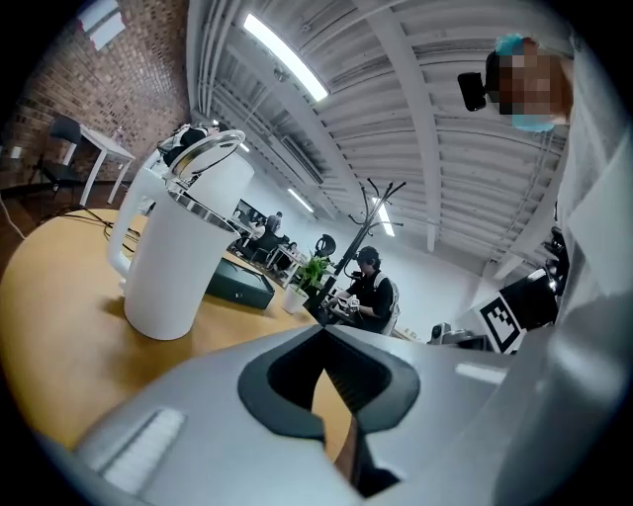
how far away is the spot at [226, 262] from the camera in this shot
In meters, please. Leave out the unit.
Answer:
0.49
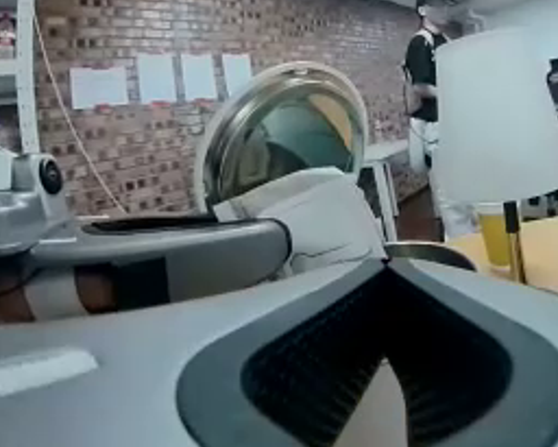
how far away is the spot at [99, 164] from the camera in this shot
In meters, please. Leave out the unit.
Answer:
1.83
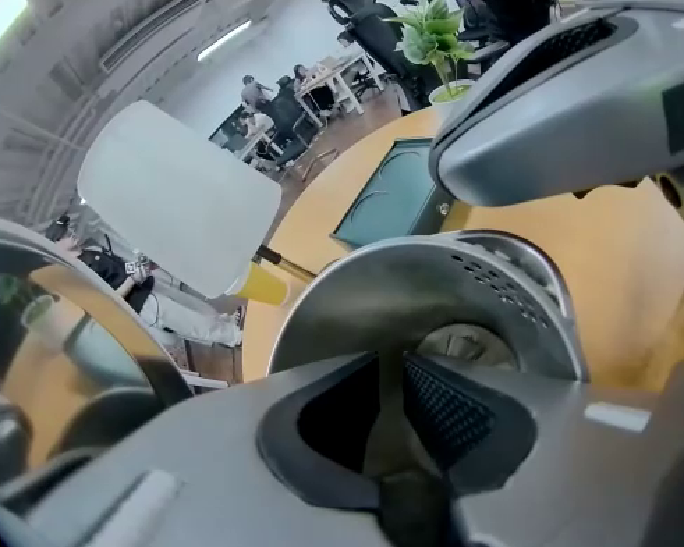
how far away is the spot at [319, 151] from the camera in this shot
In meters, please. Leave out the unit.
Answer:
2.99
